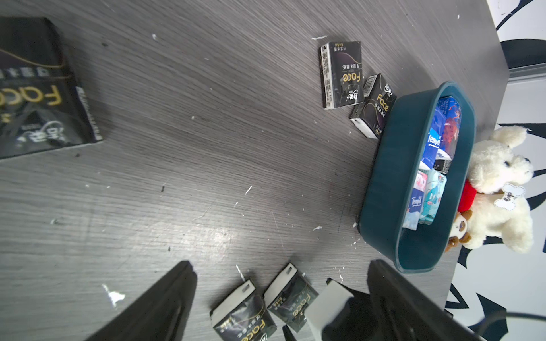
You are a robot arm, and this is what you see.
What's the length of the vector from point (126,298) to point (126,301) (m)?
0.002
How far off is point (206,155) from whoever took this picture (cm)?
16.7
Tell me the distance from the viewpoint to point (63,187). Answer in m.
0.125
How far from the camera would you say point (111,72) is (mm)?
129
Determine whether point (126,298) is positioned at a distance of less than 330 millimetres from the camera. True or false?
true
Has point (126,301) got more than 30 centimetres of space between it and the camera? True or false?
false
